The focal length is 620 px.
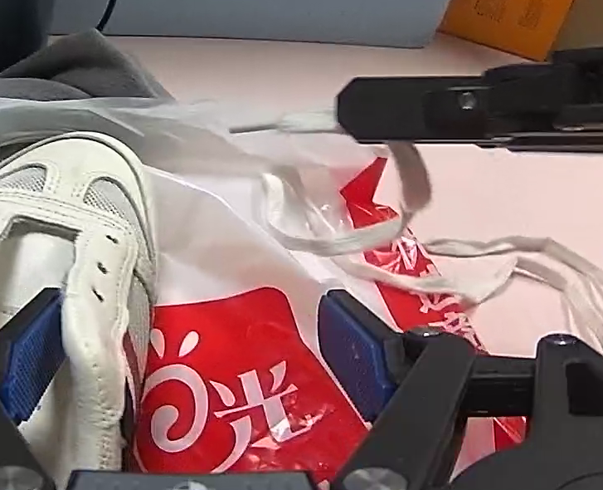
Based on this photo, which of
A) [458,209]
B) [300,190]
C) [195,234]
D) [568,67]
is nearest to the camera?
[568,67]

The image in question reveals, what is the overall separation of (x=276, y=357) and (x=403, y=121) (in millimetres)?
112

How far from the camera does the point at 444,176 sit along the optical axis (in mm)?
403

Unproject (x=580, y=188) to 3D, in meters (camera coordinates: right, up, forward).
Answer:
(0.228, 0.038, 0.469)

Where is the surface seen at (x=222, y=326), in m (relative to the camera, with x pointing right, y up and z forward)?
(-0.031, -0.033, 0.249)

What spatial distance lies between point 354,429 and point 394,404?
14.7 centimetres

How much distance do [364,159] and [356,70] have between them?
19.3 cm

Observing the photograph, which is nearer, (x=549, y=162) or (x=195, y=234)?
(x=195, y=234)

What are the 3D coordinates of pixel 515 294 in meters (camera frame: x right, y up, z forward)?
(0.121, -0.030, 0.337)

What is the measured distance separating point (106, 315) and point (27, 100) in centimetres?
13.6

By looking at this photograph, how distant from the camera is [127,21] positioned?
389 mm

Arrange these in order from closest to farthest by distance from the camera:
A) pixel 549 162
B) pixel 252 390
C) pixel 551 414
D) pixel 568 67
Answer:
pixel 551 414 < pixel 568 67 < pixel 252 390 < pixel 549 162

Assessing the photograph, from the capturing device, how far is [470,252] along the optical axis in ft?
1.13

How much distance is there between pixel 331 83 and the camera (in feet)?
1.47

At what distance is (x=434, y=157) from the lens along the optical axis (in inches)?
16.33

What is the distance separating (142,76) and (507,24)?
50.5 cm

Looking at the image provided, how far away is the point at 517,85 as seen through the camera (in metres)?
0.15

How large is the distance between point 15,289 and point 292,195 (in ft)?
0.54

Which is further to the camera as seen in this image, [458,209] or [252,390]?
[458,209]

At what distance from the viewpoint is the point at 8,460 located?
0.06 meters

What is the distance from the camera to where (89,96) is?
261 millimetres

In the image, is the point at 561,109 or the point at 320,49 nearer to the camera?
the point at 561,109

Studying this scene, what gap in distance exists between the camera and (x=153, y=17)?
39.6cm
